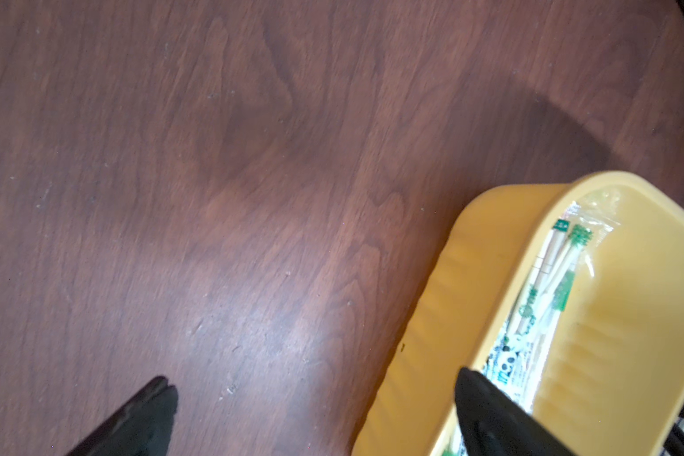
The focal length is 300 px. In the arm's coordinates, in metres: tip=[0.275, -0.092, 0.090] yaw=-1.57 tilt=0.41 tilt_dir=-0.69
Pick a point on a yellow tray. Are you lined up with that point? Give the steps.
Yellow tray: pixel (639, 321)
Spot straight below the gripper: (285, 283)
Gap right in the picture ≈ 0.230 m
Gap up in the picture ≈ -0.036 m
Picture right, in the arm's axes = (cos(yaw), sin(yaw)) = (cos(-1.57), sin(-1.57)) = (0.001, -1.000)
Picture up, in the arm's axes = (-sin(yaw), cos(yaw)) = (1.000, 0.001)
Move = gap right × picture right + gap up × picture up = 0.230 × (0.001, -1.000) + (-0.036) × (1.000, 0.001) = (-0.036, -0.230) m
Goal = tip + move = (0.275, -0.092) + (-0.036, -0.230) = (0.239, -0.322) m
Distance to move = √((-0.036)² + (-0.230)²) = 0.233 m
Lined up (within 0.02 m)? 0.233 ≥ 0.02, so no
